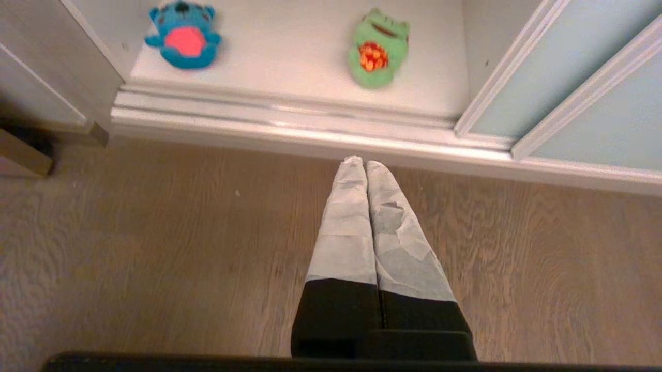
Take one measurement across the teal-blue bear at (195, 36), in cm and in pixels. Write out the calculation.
Actual size ≈ 13.5 cm
Opposite edges: (158, 30), (221, 41)
Apparent size = √((221 − 158)² + (41 − 30)²) = 64 px
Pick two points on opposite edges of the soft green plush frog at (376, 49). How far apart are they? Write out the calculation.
Actual size ≈ 11.9 cm
Opposite edges: (353, 39), (402, 61)
Apparent size = √((402 − 353)² + (61 − 39)²) = 54 px
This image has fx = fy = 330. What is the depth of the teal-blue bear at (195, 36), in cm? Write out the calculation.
Distance = focal length × actual size ÷ apparent size = 330 × 13.5 ÷ 64 = 69.6 cm
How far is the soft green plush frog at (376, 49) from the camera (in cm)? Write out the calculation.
Distance = focal length × actual size ÷ apparent size = 330 × 11.9 ÷ 54 = 72.7 cm
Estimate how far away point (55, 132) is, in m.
0.738
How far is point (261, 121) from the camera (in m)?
0.735
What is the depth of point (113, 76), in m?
0.723
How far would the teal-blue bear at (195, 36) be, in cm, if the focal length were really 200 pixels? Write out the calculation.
Distance = focal length × actual size ÷ apparent size = 200 × 13.5 ÷ 64 = 42.2 cm
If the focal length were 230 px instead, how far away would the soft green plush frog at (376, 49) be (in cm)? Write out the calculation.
Distance = focal length × actual size ÷ apparent size = 230 × 11.9 ÷ 54 = 50.7 cm
